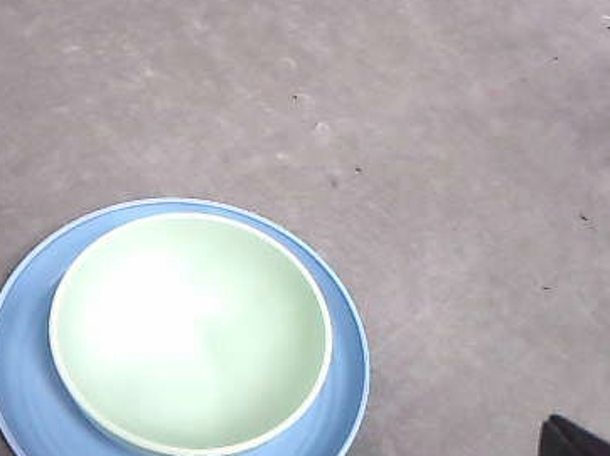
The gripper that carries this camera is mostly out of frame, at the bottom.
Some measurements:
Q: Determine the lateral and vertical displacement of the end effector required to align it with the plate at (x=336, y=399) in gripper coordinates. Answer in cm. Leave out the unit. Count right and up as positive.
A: (4.0, -14.6)
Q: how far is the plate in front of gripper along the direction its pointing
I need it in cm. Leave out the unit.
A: 25.6
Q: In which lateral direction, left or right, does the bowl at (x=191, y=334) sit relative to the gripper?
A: left
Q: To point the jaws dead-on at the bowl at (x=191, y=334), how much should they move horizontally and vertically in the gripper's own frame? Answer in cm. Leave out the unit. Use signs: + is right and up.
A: (-4.0, -12.1)
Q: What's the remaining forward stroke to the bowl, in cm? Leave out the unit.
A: 28.5
